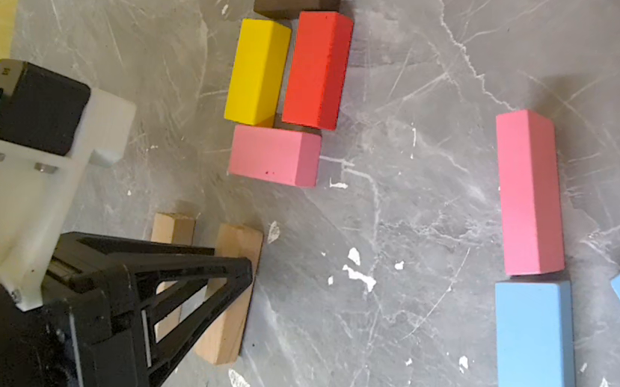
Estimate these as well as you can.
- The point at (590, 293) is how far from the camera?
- 18.5 centimeters
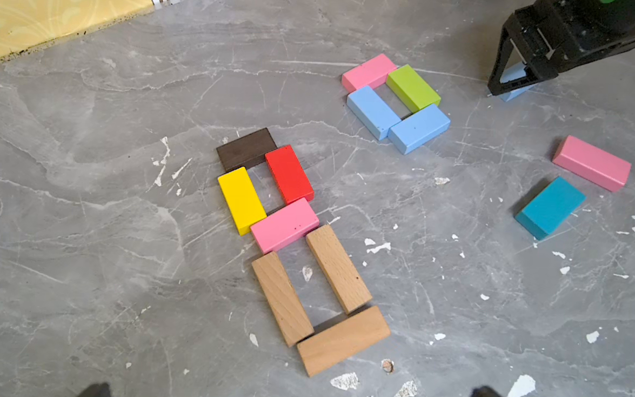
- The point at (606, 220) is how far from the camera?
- 37.2 centimeters
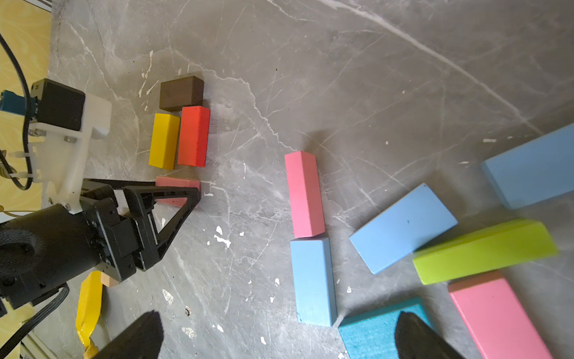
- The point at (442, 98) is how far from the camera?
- 17.1 centimeters
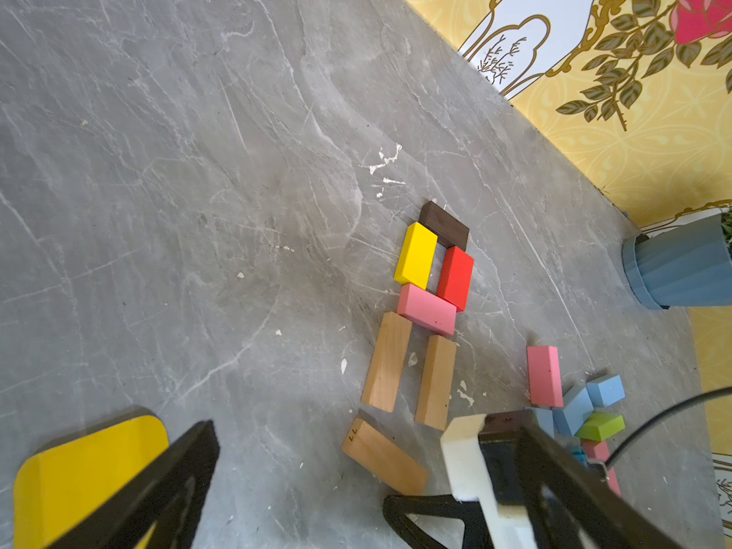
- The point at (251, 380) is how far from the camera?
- 21.9 centimeters
